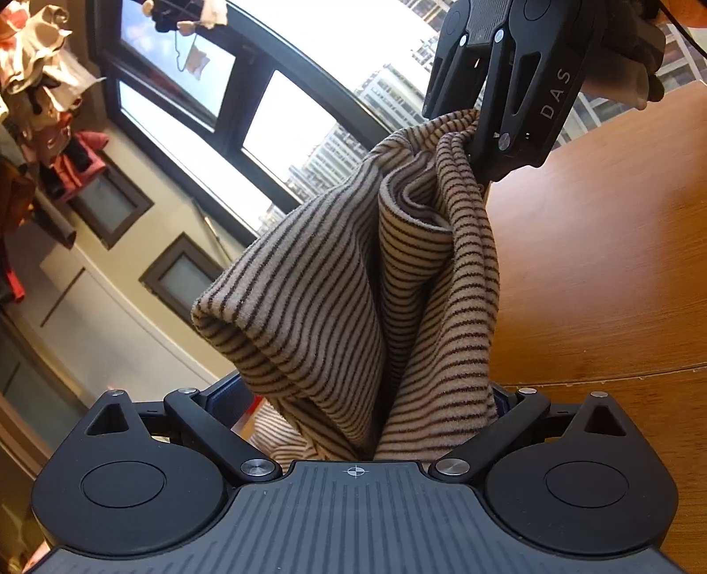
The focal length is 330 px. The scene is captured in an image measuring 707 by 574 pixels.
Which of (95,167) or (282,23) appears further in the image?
(95,167)

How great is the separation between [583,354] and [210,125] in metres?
1.599

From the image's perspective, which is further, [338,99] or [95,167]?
[95,167]

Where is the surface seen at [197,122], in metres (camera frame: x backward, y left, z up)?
(-1.259, 0.724, 0.784)

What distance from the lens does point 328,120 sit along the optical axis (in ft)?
3.380

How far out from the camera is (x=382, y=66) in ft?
2.629

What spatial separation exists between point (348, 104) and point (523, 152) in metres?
0.959

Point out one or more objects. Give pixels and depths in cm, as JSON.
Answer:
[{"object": "wooden table", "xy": [609, 264], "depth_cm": 14.0}]

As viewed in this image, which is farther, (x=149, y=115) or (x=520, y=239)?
(x=149, y=115)

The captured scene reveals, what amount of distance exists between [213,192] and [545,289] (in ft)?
6.854

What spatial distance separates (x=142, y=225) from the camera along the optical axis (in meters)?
1.739

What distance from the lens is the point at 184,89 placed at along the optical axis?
1.202 metres

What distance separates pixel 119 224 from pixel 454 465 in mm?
2237

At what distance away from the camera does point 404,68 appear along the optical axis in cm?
77.8

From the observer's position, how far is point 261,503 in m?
0.047

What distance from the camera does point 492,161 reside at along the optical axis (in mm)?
105

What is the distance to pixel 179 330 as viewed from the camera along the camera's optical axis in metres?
1.771

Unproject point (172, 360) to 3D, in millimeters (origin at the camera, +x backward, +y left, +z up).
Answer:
(-1691, 1060, -405)
